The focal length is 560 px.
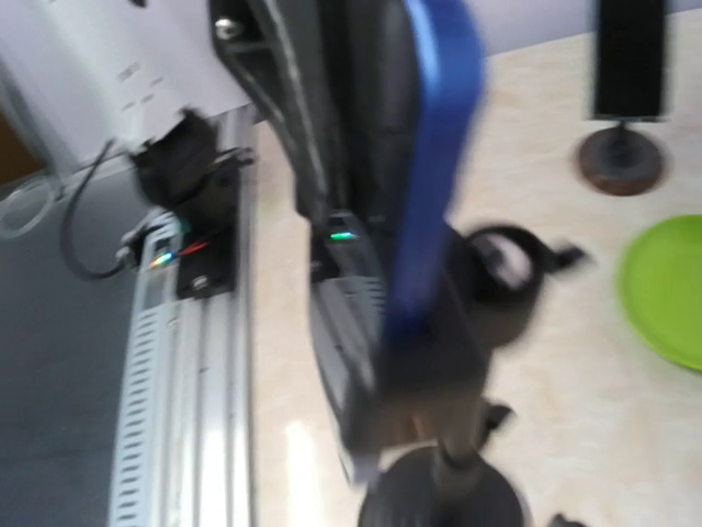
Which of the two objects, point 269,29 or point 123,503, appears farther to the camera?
point 123,503

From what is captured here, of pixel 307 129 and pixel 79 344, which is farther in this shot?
pixel 79 344

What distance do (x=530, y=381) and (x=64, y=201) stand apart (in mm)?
660

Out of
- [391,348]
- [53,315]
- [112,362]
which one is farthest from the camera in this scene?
[53,315]

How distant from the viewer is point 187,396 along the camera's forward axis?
1.602 feet

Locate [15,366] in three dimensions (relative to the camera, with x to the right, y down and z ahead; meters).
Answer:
(-0.373, 0.115, 0.574)

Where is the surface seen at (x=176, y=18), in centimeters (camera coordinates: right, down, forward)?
(-21.4, -31.0, 65.7)

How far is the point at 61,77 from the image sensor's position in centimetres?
68.4

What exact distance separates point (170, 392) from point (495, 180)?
0.38 meters

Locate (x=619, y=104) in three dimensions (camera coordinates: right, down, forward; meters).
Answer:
(0.241, -0.140, 0.453)

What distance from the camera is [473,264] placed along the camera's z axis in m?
0.13

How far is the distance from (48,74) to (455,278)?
2.445 ft

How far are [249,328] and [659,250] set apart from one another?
0.37 m

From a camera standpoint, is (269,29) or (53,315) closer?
(269,29)

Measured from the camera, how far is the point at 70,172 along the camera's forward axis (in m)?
0.78

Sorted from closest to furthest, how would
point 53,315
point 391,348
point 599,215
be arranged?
point 391,348 < point 599,215 < point 53,315

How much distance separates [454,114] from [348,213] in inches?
1.83

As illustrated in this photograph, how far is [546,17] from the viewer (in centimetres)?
68.5

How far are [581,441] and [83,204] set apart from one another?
670mm

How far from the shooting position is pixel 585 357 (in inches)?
16.28

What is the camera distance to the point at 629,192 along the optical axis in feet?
1.61

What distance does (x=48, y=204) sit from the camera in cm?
74.7

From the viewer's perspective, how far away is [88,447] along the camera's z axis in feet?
1.58
